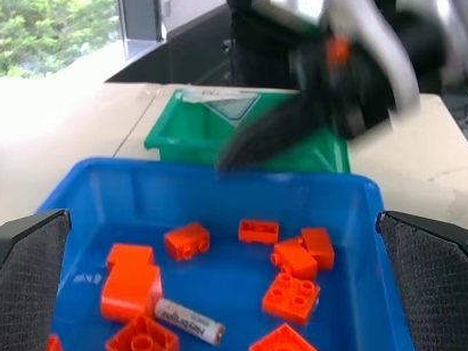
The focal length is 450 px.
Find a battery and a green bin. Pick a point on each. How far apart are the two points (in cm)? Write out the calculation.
Battery: at (189, 323), depth ≈ 27.7 cm
Green bin: at (189, 129), depth ≈ 44.4 cm
Offset across the image ≈ 14.2 cm
Depth offset = 44.4 - 27.7 = 16.7 cm
Distance = sqrt(offset across the image^2 + depth offset^2) = sqrt(14.2^2 + 16.7^2) = 21.9 cm
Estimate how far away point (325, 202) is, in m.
0.32
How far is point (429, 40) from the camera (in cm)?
22.3
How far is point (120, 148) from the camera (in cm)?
53.0
